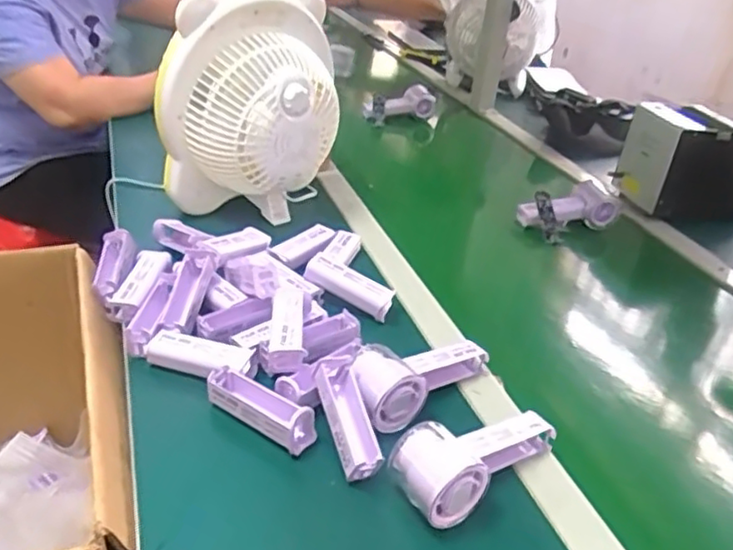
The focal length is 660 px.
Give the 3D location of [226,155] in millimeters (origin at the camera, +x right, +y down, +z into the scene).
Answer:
(-174, -148, 827)

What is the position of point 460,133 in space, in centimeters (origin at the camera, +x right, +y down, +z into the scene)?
(22.5, -33.9, 159.0)

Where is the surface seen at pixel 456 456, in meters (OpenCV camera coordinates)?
(0.068, 0.138, 0.504)

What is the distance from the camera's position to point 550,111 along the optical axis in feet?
4.302

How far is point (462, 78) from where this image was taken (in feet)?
5.390

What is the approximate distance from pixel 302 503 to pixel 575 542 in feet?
0.701

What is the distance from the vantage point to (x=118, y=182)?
99.2 cm

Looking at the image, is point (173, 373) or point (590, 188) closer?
point (173, 373)

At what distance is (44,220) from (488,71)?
3.397 ft

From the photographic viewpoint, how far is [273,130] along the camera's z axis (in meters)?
0.821

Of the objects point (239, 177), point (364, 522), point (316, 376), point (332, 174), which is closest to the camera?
point (364, 522)

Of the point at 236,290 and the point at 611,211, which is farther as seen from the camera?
the point at 611,211

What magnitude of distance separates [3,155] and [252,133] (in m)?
0.830

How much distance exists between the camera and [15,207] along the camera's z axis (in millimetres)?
1430

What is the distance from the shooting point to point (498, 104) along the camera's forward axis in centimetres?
158.5

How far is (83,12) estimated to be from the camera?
141.0 centimetres

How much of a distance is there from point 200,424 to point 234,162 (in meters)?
0.355

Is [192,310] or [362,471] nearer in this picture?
[362,471]

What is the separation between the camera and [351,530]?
0.505 metres

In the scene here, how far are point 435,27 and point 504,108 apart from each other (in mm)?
599

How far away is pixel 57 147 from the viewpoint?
1378 millimetres

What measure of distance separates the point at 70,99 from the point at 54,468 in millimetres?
722

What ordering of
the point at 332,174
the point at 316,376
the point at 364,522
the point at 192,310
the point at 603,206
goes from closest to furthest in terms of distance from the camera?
the point at 364,522 < the point at 316,376 < the point at 192,310 < the point at 603,206 < the point at 332,174
